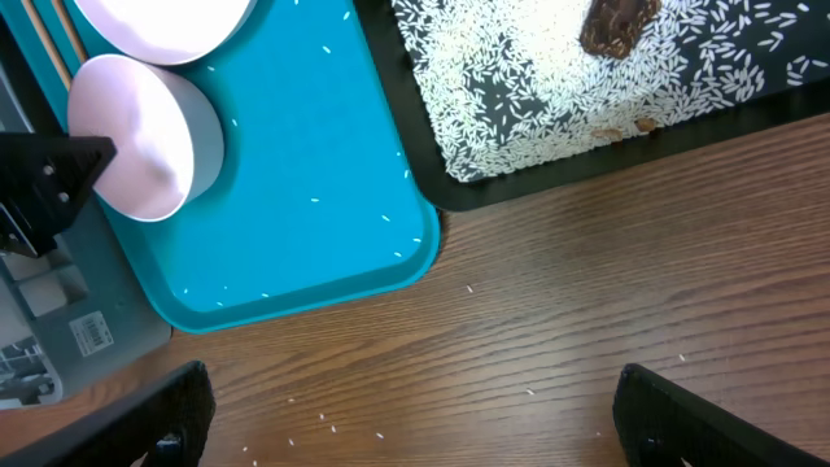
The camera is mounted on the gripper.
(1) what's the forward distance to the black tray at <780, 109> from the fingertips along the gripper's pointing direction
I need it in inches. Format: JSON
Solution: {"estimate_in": 5.9}
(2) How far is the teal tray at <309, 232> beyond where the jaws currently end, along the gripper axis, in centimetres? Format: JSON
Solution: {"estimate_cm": 23.2}
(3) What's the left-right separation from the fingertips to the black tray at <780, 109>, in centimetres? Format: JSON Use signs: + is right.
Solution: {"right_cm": 18.8}
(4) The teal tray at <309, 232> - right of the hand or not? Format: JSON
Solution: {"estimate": false}
